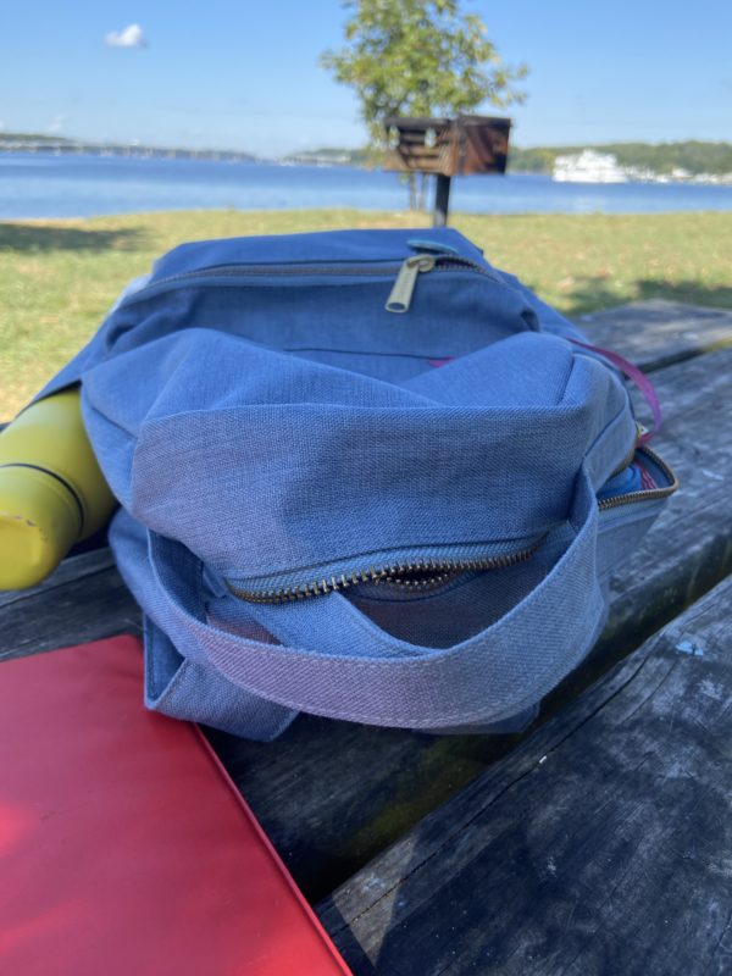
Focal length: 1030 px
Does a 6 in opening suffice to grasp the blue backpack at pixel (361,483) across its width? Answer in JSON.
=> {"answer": false}
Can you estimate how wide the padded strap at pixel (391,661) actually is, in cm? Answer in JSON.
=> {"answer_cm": 3.5}
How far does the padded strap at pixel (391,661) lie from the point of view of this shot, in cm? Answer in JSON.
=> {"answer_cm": 40.5}
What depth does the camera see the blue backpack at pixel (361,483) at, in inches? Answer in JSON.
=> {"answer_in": 17.8}
